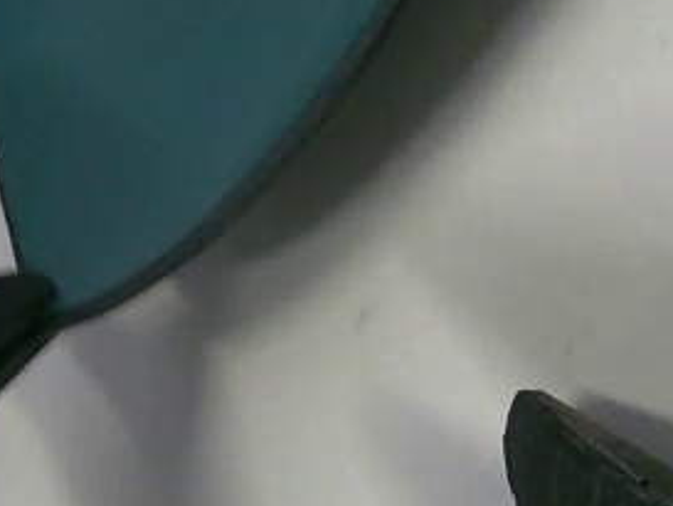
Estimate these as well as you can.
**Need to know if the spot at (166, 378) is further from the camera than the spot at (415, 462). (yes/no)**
yes

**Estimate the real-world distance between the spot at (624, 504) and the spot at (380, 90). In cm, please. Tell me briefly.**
About 9.7 cm, straight-line.

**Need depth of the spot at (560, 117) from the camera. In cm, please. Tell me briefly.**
Somewhere near 14.7 cm.

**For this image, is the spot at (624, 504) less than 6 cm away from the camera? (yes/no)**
no

